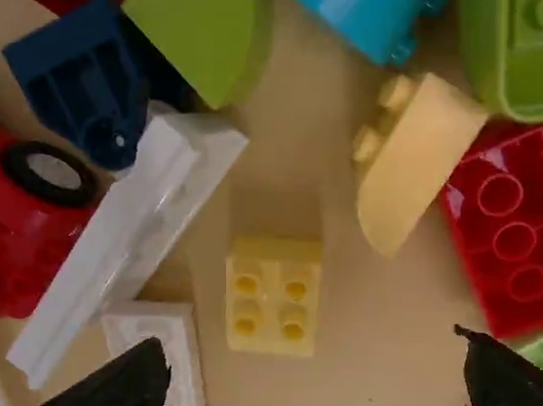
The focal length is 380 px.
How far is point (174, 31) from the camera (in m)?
0.09
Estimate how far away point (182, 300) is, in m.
0.16
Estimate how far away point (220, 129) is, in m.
0.12
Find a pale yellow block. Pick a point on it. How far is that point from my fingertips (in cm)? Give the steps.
Where the fingertips would meet: pixel (316, 355), depth ≈ 9.5 cm
Pale yellow block: pixel (407, 156), depth ≈ 10.0 cm
Ahead = object depth − fingertip depth = 10.0 − 9.5 = 0.5 cm
Right of the fingertips ≈ 2.4 cm
Down from the fingertips ≈ -5.1 cm
Distance = √(ahead² + right² + down²) = √(0.5² + 2.4² + (-5.1)²) = 5.7 cm
